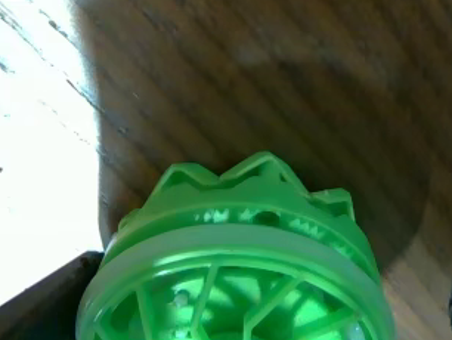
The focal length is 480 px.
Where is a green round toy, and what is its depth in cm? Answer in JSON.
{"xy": [235, 290], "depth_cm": 7.2}
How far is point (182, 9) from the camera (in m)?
0.08
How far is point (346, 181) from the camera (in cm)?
9.0
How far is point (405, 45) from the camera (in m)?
0.08
